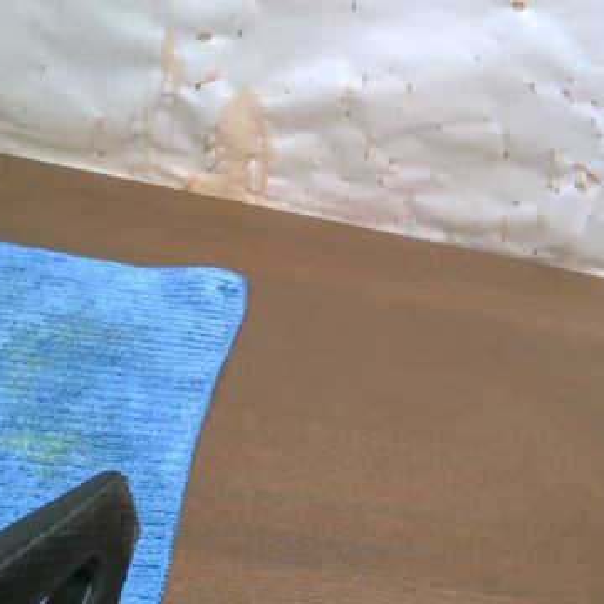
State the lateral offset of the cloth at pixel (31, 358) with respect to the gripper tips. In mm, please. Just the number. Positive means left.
+220
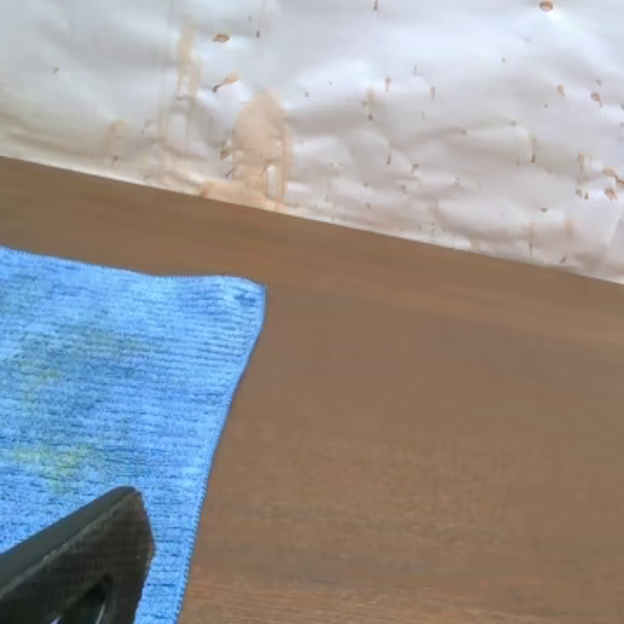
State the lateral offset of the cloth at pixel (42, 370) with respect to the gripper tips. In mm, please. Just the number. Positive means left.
+220
